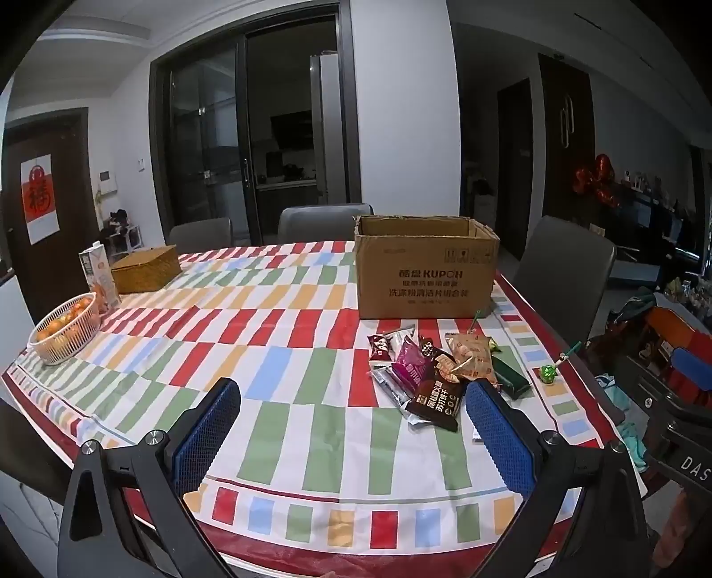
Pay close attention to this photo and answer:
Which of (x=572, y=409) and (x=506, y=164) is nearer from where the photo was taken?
(x=572, y=409)

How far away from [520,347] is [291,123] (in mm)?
3833

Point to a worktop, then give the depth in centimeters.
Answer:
[276, 365], 37.5 centimeters

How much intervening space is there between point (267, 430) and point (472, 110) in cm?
459.1

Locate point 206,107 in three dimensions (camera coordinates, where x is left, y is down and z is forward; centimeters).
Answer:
(102.0, -136.1, 134.3)

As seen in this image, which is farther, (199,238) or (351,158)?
(351,158)

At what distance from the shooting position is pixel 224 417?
0.089m

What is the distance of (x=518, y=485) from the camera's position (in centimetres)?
5.6

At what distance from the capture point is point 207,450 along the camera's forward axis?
2.86 inches

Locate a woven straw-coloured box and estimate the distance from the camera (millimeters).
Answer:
(147, 269), 618 millimeters

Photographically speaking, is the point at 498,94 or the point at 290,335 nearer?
the point at 290,335

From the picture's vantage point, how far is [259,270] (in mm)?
711

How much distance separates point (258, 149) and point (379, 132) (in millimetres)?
2790

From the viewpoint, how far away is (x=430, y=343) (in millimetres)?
377

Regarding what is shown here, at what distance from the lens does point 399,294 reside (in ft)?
1.430

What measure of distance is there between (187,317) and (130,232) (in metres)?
1.903

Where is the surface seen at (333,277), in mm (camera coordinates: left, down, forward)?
(45, -58, 633)

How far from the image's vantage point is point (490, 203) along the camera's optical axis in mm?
3171

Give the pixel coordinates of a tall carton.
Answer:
[100, 278]

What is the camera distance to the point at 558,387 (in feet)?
0.937
